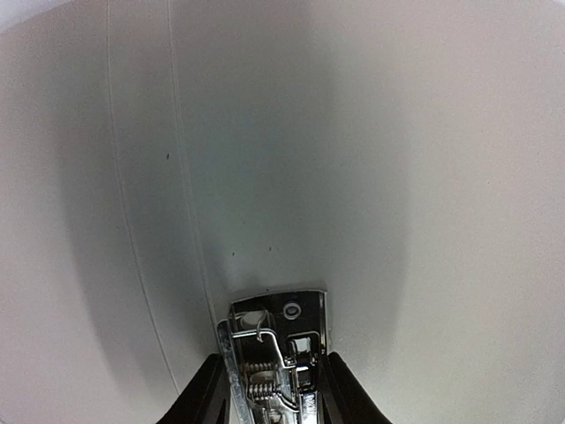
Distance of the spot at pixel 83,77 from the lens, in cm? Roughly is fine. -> 7
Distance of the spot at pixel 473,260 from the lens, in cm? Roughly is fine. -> 9
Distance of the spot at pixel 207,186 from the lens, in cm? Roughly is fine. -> 8
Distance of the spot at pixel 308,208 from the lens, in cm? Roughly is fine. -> 9
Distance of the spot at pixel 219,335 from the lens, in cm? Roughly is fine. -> 9
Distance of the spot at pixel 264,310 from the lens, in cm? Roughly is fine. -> 9
